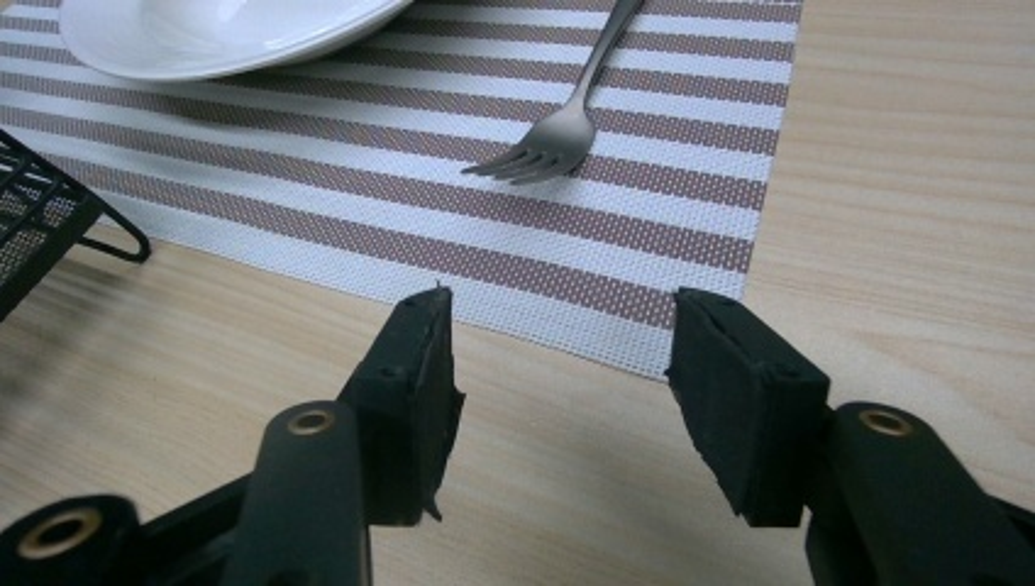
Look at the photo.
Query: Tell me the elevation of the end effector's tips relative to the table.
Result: 0.033 meters.
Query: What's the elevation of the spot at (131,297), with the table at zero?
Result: 0.000 meters.
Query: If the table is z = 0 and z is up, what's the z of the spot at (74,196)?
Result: 0.033 meters.
